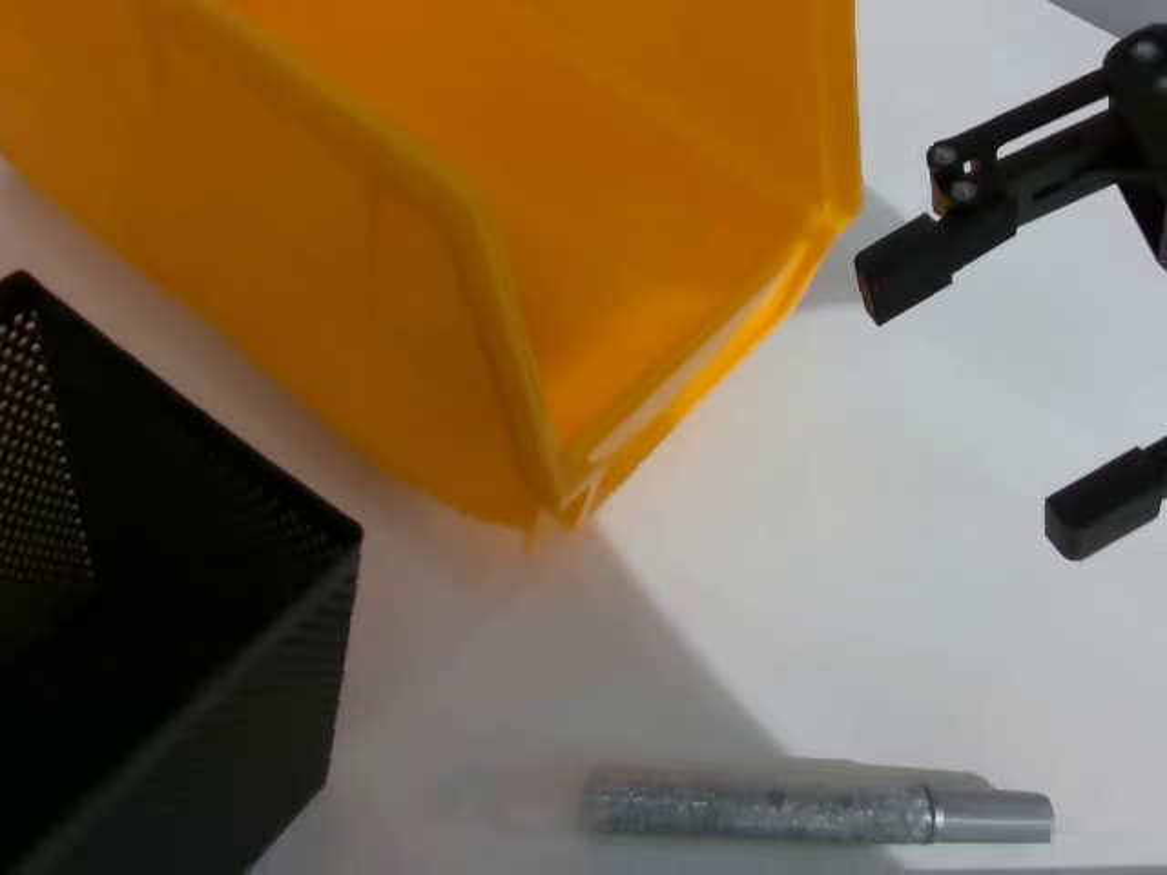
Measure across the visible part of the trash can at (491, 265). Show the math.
True size ≈ 19.0 cm
Edges: (132, 265), (819, 265)
Size in pixels = 819 − 132 = 687 px
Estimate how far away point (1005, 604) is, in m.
0.313
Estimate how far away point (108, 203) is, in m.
0.297
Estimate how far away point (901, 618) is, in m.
0.303
